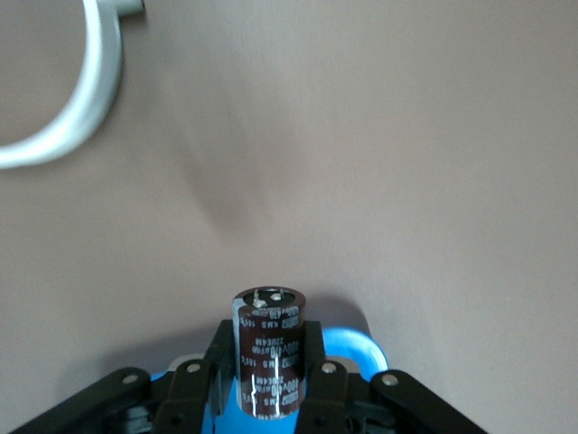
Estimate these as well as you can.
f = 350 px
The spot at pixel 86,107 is 2 centimetres above the table.
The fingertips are 10 centimetres off the table.
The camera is 25 centimetres above the table.
